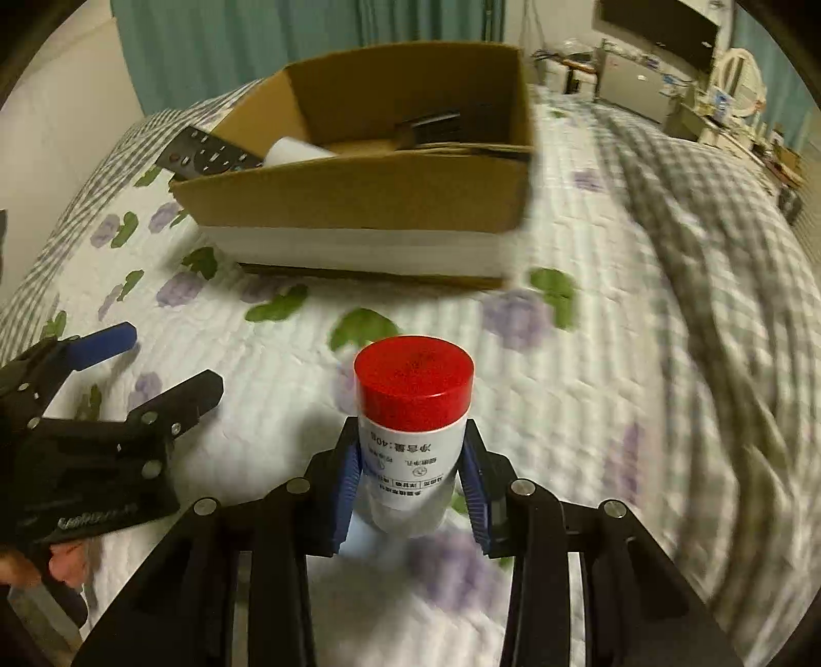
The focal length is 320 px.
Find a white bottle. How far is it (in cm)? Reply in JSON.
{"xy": [410, 462], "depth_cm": 8.9}
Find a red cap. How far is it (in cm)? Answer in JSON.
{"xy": [412, 389], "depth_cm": 8.3}
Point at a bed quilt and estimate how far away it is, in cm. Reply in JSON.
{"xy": [589, 411], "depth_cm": 13.9}
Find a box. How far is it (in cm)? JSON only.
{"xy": [359, 205], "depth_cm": 13.9}
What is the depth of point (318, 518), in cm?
6.8
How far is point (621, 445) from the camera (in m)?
0.123
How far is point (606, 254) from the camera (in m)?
0.179
